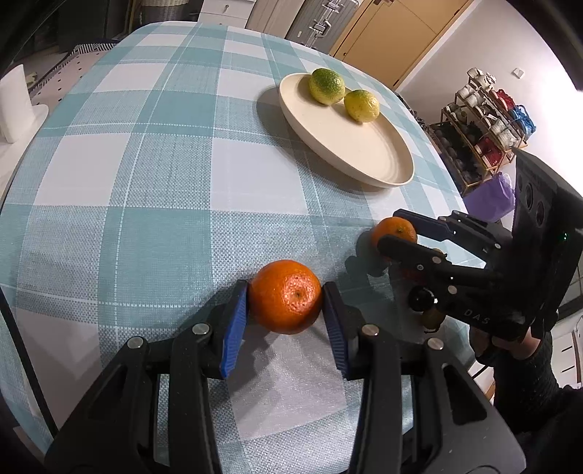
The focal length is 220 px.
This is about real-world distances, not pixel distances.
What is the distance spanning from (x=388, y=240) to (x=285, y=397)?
140 millimetres

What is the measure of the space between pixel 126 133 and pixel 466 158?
87.85 inches

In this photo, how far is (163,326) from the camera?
113mm

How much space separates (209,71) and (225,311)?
315 mm

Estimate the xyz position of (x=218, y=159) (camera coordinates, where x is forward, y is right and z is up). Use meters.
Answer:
(0.185, -0.060, 0.061)

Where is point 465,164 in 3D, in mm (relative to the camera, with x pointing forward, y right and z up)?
(1440, 1579, 561)

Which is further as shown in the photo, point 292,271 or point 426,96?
point 426,96

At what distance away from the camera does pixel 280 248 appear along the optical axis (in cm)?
17.3

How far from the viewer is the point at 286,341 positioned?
0.140 meters

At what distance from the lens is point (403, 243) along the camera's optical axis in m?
0.154

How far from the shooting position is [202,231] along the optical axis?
0.501 ft

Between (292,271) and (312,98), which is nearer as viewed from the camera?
(292,271)

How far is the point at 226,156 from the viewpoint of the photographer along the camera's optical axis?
0.190m

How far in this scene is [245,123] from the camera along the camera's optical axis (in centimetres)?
22.2

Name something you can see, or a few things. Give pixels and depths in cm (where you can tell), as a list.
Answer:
- shelf rack (486, 124)
- purple bag (490, 197)
- orange (286, 297): 10.7 cm

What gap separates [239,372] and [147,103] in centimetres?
26.7

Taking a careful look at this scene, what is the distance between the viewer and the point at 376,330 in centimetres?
7.4

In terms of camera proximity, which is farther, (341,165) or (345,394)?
(341,165)
